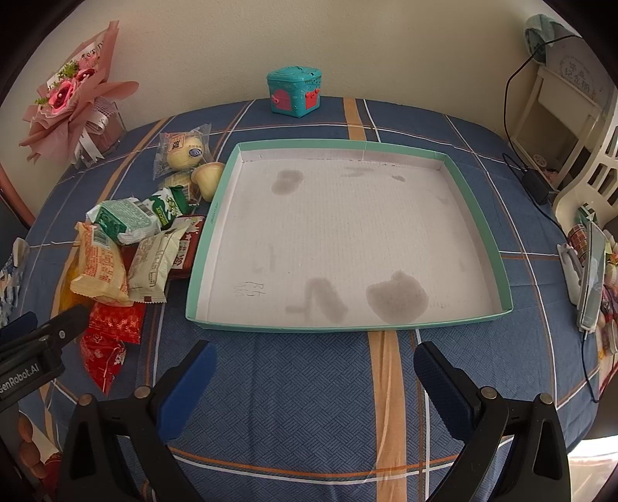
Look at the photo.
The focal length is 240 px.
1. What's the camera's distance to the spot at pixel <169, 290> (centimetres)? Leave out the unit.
20.2
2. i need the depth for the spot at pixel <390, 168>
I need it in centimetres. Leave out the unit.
28.1
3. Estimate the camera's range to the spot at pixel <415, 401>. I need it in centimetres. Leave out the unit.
15.8
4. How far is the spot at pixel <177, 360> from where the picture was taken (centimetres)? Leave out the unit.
17.2
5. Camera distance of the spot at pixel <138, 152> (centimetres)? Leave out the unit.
33.1
